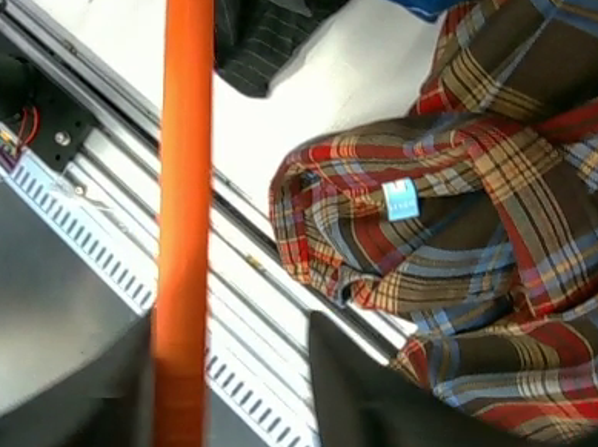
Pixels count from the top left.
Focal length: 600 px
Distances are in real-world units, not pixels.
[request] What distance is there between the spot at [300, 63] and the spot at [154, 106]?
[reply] 5.7 in
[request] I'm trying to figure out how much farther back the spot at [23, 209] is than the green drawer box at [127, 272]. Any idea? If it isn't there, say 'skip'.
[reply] skip
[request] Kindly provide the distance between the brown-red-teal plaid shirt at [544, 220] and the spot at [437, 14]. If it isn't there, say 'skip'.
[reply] 5.1 in
